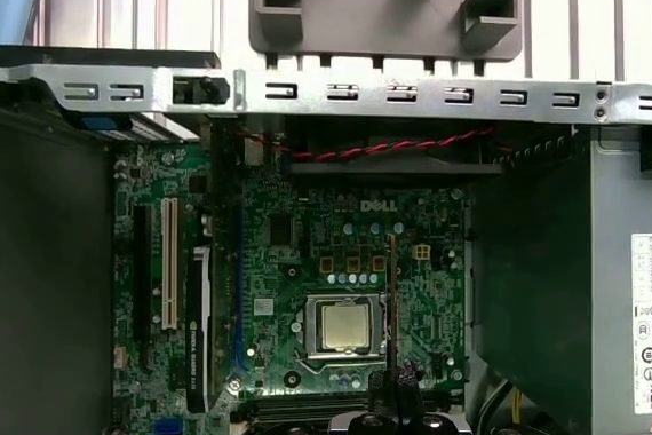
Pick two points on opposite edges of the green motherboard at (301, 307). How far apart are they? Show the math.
Actual size ≈ 24.3 cm
Endpoints: (114, 303), (463, 311)
Size in the image = √((463 - 114)² + (311 - 303)²) = 349 px
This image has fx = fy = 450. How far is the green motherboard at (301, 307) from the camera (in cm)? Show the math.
Depth = focal length × actual size / size in the image = 450 × 24.3 / 349 = 31.3 cm
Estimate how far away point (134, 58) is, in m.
0.182
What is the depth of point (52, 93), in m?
0.156
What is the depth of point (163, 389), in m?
0.305
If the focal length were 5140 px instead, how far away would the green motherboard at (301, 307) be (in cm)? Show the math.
Depth = focal length × actual size / size in the image = 5140 × 24.3 / 349 = 357.9 cm
